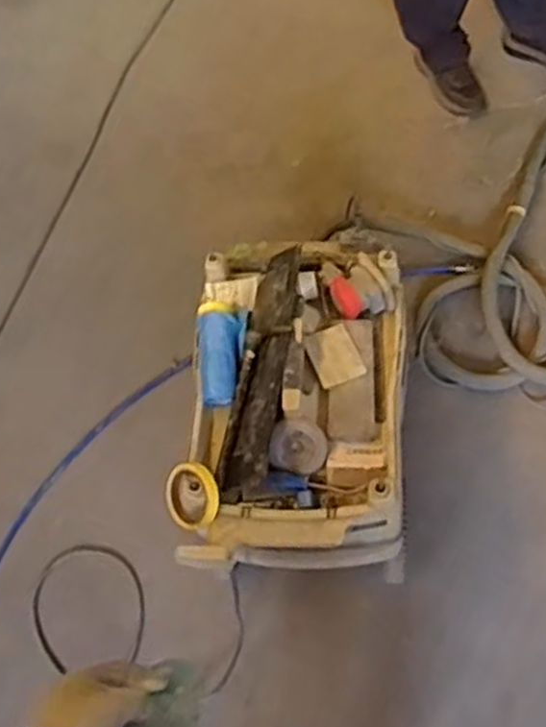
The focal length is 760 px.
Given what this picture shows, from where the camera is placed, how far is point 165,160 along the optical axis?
2.009m

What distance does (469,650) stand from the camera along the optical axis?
4.808 ft

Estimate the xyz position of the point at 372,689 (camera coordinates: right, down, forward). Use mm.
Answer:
(176, 568, 1363)

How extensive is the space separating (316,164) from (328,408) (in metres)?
0.965

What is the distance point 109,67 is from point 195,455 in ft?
4.809

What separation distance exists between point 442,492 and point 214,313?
656mm

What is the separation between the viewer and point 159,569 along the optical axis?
5.223 feet

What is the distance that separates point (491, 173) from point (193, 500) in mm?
1231

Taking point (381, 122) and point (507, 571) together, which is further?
point (381, 122)

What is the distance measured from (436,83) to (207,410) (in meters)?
1.224

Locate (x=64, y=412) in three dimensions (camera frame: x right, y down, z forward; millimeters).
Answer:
(-463, 107, 1754)

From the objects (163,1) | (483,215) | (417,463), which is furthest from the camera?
(163,1)

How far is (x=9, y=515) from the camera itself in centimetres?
170.3

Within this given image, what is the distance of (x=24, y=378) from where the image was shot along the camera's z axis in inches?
71.25

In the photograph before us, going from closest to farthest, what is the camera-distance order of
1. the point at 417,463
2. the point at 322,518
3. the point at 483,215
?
the point at 322,518 → the point at 417,463 → the point at 483,215

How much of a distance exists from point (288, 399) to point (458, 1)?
1.182 m

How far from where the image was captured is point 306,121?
6.728 feet

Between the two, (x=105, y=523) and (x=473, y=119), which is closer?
(x=105, y=523)

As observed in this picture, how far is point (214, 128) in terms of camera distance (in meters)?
2.036

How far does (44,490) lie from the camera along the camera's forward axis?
1.703 metres

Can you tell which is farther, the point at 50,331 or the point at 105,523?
the point at 50,331

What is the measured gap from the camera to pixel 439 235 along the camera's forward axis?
1.817 meters

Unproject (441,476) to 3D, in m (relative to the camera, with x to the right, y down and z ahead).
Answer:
(0.350, 0.234, 1.571)
